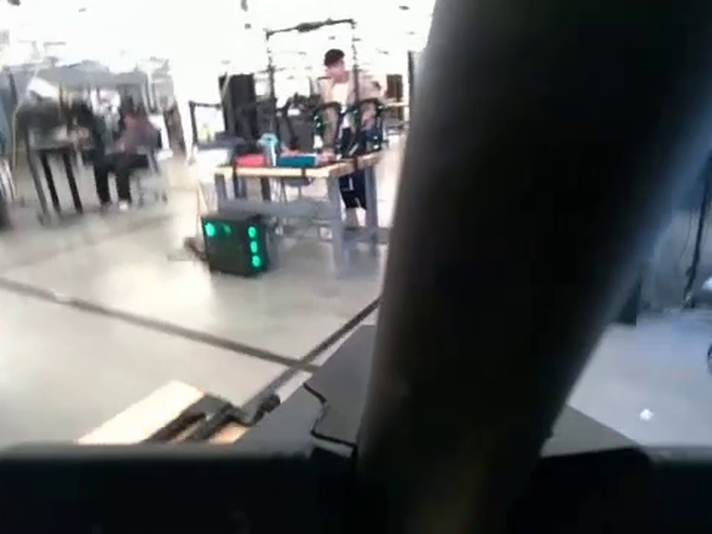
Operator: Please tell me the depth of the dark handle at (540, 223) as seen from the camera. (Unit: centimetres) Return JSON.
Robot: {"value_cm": 4.3}
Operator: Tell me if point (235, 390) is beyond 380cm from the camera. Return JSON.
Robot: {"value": false}
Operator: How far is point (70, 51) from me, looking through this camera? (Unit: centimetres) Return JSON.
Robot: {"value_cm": 456.1}
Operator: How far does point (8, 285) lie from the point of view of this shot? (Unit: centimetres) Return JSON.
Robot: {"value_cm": 390.1}
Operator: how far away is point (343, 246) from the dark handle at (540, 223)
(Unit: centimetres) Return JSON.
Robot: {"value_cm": 356.4}
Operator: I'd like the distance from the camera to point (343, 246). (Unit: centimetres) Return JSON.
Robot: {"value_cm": 360.3}
